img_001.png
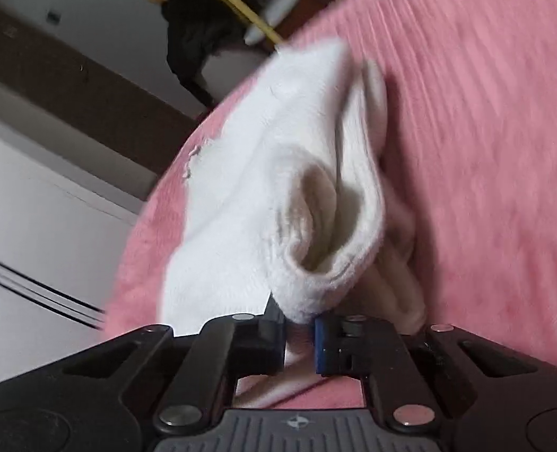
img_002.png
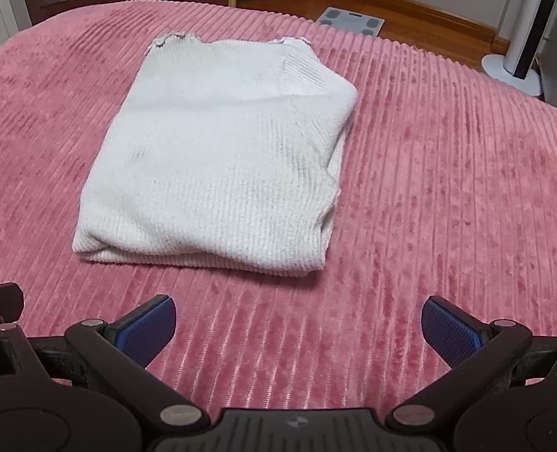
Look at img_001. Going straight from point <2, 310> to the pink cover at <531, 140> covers 1404 mm.
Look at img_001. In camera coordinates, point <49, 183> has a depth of 1273 mm.
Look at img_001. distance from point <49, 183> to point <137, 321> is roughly 1091 mm
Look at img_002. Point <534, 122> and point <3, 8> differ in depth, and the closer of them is point <534, 122>.
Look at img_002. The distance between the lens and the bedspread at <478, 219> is 304 mm.
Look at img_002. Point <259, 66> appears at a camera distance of 359 mm.
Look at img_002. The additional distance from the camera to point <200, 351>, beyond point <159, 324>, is 128 mm.
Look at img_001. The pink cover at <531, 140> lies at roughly 139 mm from the camera.
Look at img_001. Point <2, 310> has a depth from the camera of 1051 mm.
